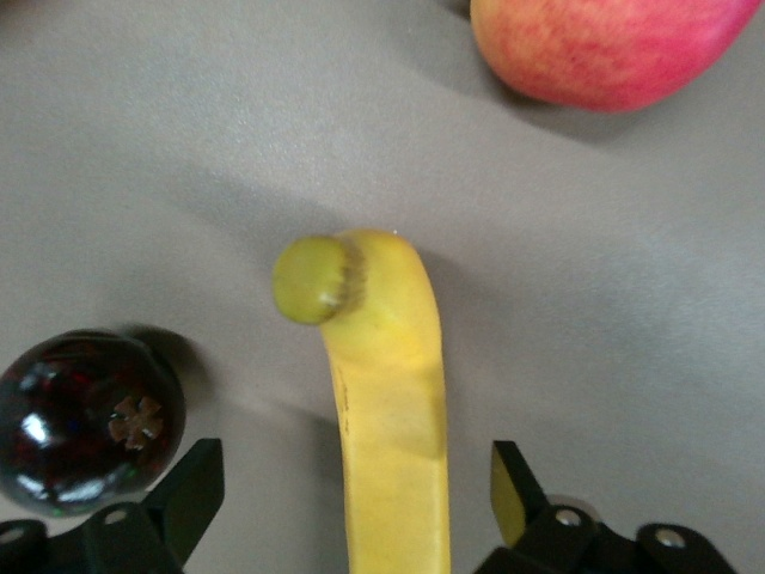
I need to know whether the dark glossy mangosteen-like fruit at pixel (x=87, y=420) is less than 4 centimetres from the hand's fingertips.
No
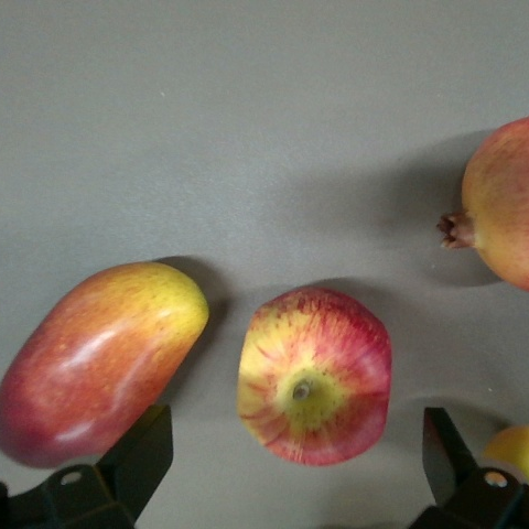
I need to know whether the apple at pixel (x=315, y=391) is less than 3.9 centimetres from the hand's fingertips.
Yes
